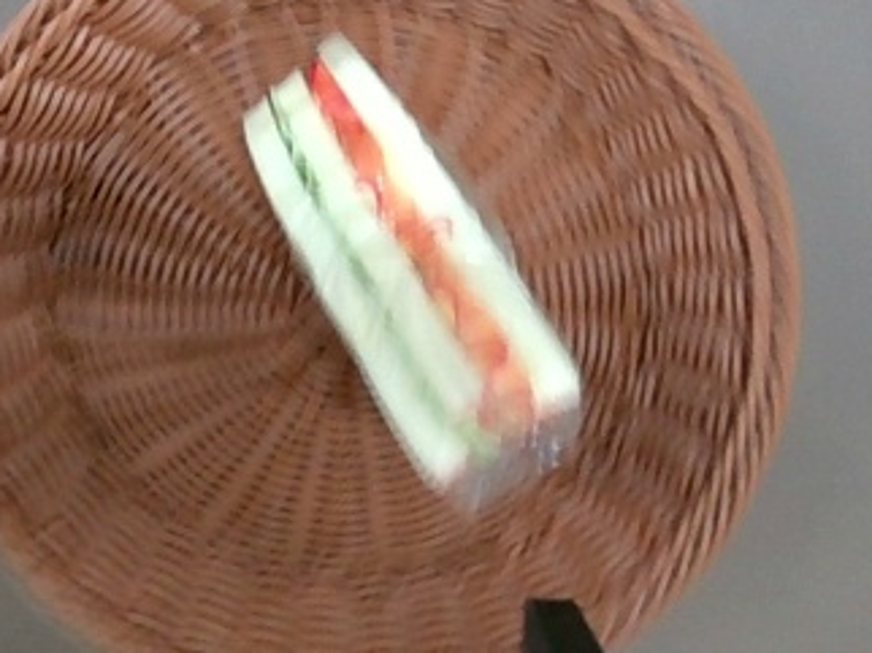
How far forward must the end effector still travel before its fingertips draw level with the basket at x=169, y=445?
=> 237 mm
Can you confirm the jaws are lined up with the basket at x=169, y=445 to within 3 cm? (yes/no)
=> no
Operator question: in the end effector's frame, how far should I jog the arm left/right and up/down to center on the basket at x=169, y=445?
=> left 37 mm, then down 53 mm
